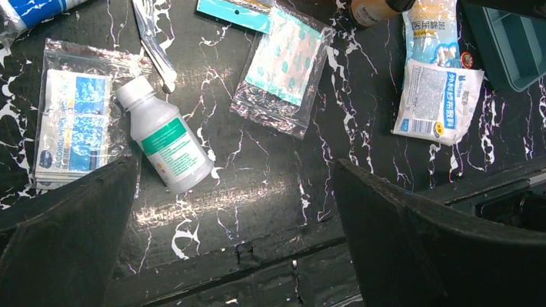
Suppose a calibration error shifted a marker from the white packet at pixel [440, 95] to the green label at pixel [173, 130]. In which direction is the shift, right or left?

Left

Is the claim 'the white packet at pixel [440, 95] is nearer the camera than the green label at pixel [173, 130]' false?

Yes

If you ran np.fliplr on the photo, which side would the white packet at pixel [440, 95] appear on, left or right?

Left

